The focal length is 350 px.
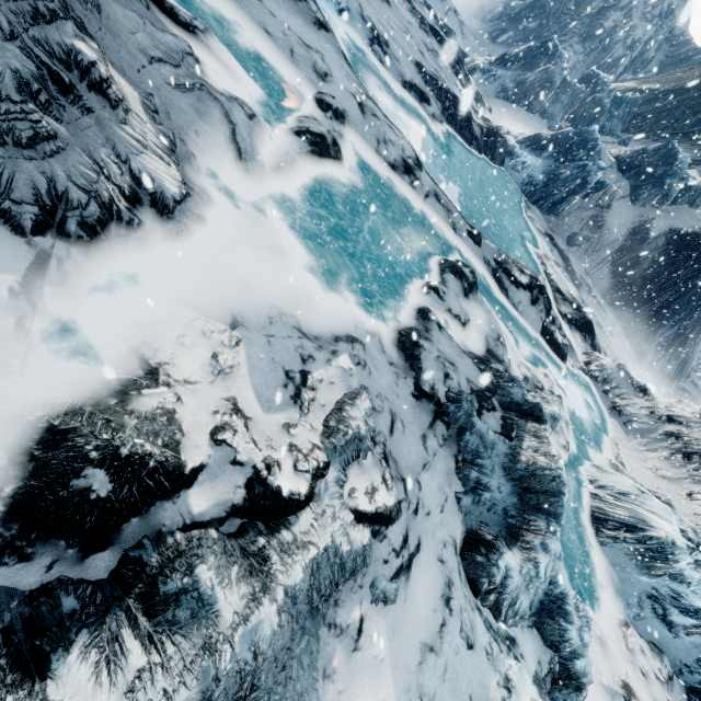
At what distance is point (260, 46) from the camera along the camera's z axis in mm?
7859

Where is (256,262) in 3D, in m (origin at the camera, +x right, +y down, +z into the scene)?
(-1.32, -1.24, 4.92)

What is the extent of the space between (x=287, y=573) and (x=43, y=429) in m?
2.15

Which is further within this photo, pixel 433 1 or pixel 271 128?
pixel 433 1

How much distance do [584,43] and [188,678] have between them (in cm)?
9407

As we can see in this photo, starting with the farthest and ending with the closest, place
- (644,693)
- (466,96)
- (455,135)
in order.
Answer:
(466,96), (455,135), (644,693)

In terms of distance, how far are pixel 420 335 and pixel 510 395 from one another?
2220 millimetres

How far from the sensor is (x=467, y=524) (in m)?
5.32

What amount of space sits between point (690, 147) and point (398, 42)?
40.4 m

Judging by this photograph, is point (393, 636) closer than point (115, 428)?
No

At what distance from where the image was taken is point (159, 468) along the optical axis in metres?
2.52

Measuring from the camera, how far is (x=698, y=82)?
39.2 metres

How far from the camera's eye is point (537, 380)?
32.3 feet

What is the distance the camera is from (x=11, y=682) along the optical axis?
1.82m

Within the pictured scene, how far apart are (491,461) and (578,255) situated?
30.6m

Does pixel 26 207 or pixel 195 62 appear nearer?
pixel 26 207

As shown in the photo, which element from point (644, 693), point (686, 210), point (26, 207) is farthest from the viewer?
point (686, 210)

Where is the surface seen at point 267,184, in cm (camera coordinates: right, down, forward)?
(-138, -277, 586)

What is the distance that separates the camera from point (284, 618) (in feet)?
8.80

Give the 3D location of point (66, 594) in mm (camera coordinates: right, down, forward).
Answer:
(-1757, 1506, 2166)

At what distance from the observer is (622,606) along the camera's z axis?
308 inches

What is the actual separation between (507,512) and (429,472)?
1.57 m

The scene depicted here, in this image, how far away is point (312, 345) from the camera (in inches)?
182
